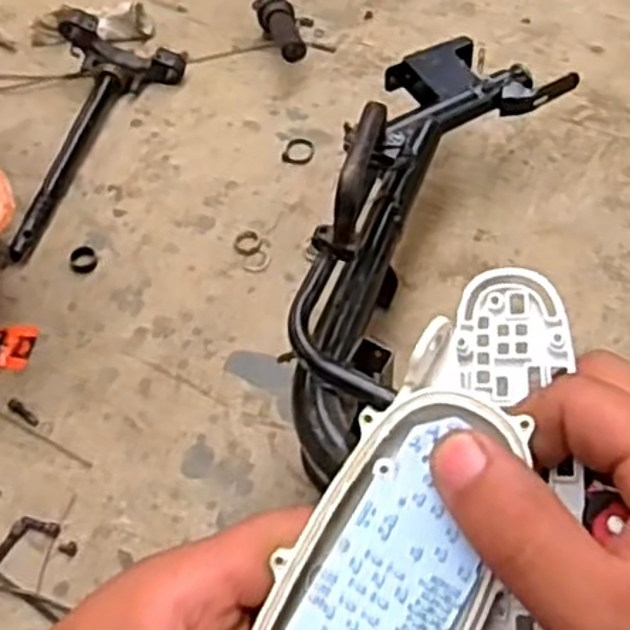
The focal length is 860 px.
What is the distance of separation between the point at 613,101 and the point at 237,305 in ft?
2.016

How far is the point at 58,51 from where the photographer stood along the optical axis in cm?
125.1

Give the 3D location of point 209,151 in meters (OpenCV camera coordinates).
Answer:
(-0.139, -0.223, 1.139)

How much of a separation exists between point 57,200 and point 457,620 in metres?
0.918

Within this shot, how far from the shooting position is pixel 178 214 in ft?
3.490

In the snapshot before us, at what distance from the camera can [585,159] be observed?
1107 millimetres

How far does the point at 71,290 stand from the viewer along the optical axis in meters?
1.006

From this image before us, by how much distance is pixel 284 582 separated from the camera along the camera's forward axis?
25.0cm

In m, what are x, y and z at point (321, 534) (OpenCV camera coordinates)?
(0.003, 0.058, 0.248)

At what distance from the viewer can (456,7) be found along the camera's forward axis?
4.335 feet

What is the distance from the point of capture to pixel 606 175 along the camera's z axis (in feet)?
3.570

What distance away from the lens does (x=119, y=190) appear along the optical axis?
108.5 cm

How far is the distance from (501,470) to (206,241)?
0.837 meters

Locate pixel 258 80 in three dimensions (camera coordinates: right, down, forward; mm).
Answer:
(-80, -342, 1212)

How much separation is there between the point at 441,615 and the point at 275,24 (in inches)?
42.97

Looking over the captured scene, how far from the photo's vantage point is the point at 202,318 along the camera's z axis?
0.975 metres
